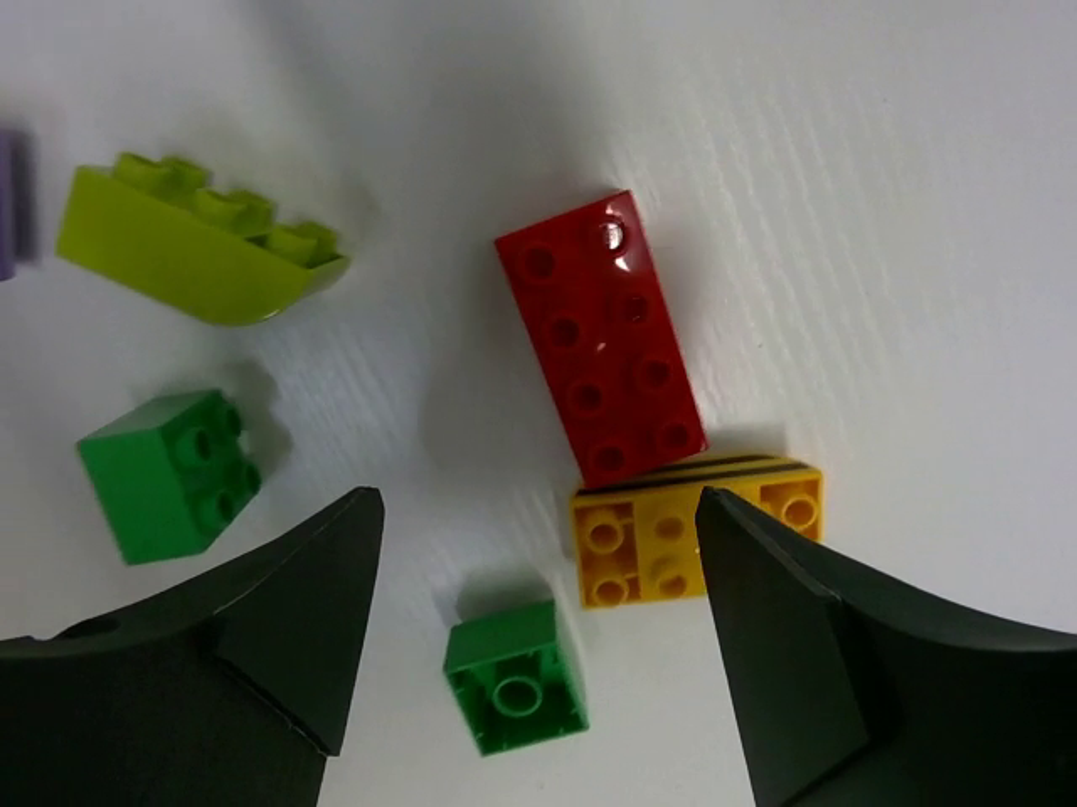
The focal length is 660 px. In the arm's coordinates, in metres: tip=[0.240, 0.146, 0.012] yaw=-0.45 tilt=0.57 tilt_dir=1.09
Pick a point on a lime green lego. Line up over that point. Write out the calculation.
Lime green lego: pixel (196, 247)
Where the gripper would land: (537, 460)
Error right in the image ~ -0.068 m
Error up in the image ~ 0.057 m
Image right, in the arm's axes = (cos(yaw), sin(yaw)) = (cos(-0.45), sin(-0.45)) = (0.900, -0.435)
Image up, in the arm's axes = (-sin(yaw), cos(yaw)) = (0.435, 0.900)
Move = error right * image right + error up * image up = -0.068 * (0.900, -0.435) + 0.057 * (0.435, 0.900) = (-0.036, 0.081) m
New position = tip + move = (0.240, 0.146) + (-0.036, 0.081) = (0.204, 0.227) m
Length of the move = sqrt((-0.036)**2 + 0.081**2) = 0.089 m
Lined up to begin with (within 0.02 m)? 0.089 >= 0.02, so no
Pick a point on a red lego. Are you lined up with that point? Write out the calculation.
Red lego: pixel (578, 268)
Where the gripper would land: (537, 460)
Error right in the image ~ 0.009 m
Error up in the image ~ 0.052 m
Image right, in the arm's axes = (cos(yaw), sin(yaw)) = (cos(-0.45), sin(-0.45)) = (0.900, -0.435)
Image up, in the arm's axes = (-sin(yaw), cos(yaw)) = (0.435, 0.900)
Move = error right * image right + error up * image up = 0.009 * (0.900, -0.435) + 0.052 * (0.435, 0.900) = (0.031, 0.043) m
New position = tip + move = (0.240, 0.146) + (0.031, 0.043) = (0.271, 0.189) m
Length of the move = sqrt(0.031**2 + 0.043**2) = 0.053 m
Lined up (within 0.02 m)? 0.053 >= 0.02, so no
